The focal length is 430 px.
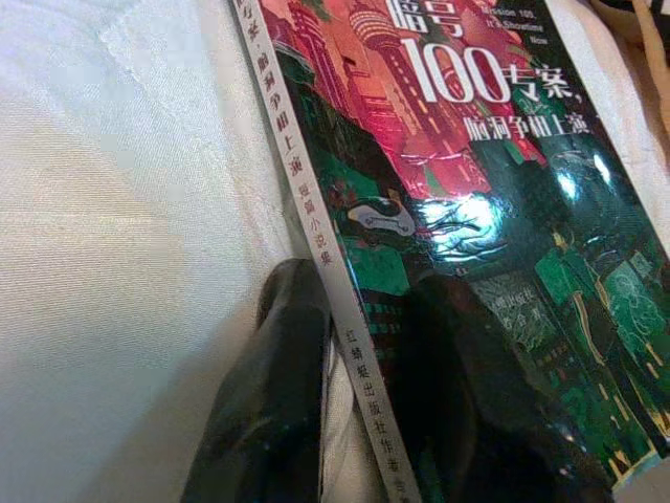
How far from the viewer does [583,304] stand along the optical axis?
0.122 metres

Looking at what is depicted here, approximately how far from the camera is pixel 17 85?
8.4 centimetres

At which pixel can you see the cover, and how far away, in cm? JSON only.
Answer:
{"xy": [471, 157], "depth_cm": 12.1}

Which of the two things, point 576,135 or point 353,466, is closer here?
point 353,466

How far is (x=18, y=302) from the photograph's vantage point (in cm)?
7.4

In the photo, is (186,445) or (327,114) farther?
(327,114)

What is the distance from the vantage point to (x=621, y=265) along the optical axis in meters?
0.135

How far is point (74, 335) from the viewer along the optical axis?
0.076 m

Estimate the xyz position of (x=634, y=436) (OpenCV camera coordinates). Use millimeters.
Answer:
(80, 49, 115)

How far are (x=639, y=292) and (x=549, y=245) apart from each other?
0.038m

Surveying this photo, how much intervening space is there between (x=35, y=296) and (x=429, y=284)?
0.074m

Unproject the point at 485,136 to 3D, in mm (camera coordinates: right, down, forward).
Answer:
(43, -35, 127)

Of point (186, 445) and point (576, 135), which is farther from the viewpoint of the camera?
point (576, 135)

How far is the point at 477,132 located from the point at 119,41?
0.097 m

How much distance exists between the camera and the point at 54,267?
77 millimetres

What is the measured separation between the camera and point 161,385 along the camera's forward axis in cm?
8.1

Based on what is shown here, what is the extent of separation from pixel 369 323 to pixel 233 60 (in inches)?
2.96

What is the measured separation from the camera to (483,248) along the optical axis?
0.113 m
